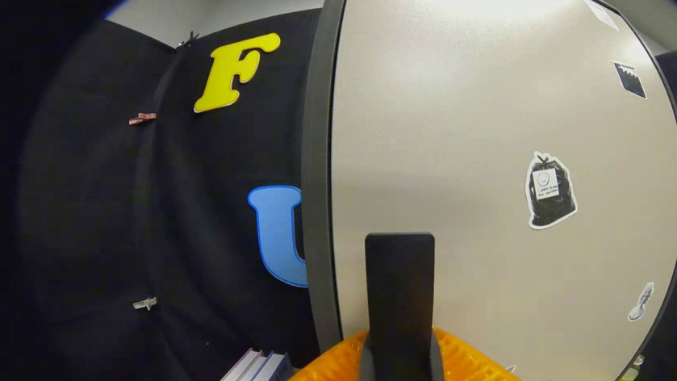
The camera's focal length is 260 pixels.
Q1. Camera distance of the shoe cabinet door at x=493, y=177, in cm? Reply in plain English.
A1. From where the picture was taken, the shoe cabinet door at x=493, y=177 is about 12.2 cm away.

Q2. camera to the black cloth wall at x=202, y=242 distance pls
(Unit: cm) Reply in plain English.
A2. The distance between the lens and the black cloth wall at x=202, y=242 is 66.8 cm.

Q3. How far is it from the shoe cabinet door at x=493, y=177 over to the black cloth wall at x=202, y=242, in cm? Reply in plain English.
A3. Measured in 3D, the distance from the shoe cabinet door at x=493, y=177 to the black cloth wall at x=202, y=242 is 74.0 cm.

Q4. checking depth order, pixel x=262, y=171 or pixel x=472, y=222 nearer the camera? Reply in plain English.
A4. For pixel x=262, y=171 versus pixel x=472, y=222, closer to the camera is pixel x=472, y=222.

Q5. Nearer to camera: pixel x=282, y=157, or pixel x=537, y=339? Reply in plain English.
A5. Pixel x=282, y=157 and pixel x=537, y=339 differ in depth, and the closer of them is pixel x=537, y=339.

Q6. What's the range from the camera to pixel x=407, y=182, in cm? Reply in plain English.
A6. From where the picture was taken, pixel x=407, y=182 is about 13.0 cm away.

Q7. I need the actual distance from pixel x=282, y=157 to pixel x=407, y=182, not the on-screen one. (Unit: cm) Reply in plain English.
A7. The estimated distance from pixel x=407, y=182 to pixel x=282, y=157 is 54.8 cm.

